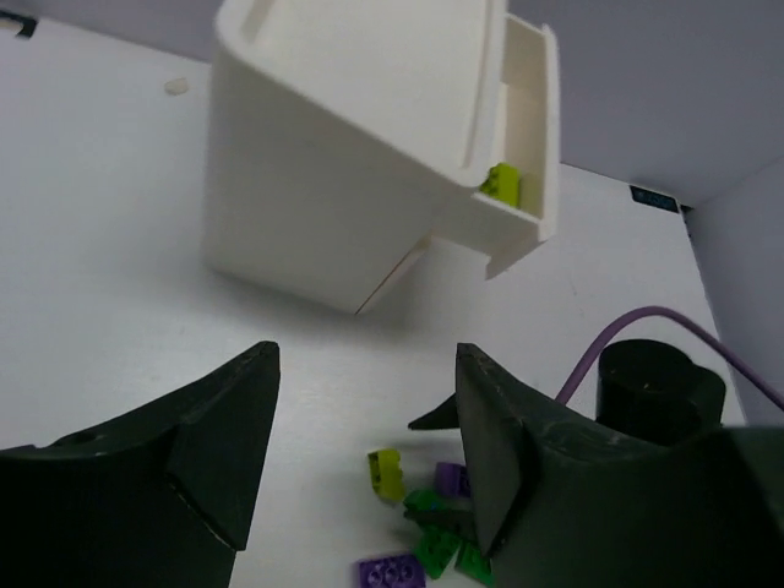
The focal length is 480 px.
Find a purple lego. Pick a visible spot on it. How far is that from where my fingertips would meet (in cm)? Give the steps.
Where the fingertips would meet: pixel (365, 352), depth ≈ 14.9 cm
Purple lego: pixel (380, 569), depth ≈ 42.9 cm
Forward = object depth - fingertip depth = 42.9 - 14.9 = 28.0 cm
Right of the fingertips ≈ 0.3 cm
Down from the fingertips ≈ 22.6 cm
Total distance = sqrt(forward^2 + right^2 + down^2) = sqrt(28.0^2 + 0.3^2 + 22.6^2) = 36.0 cm
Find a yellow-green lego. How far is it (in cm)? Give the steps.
Position in the image: (385, 459)
Edge pixels: (383, 450), (390, 500)
Size in pixels = sqrt((390 - 383)^2 + (500 - 450)^2) = 50 px
True size ≈ 4.6 cm
Depth = focal length * true size / size in pixels = 480 * 4.6 / 50 = 44.2 cm
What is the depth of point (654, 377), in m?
0.293
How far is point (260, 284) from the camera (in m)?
0.511
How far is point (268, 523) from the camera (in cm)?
42.8
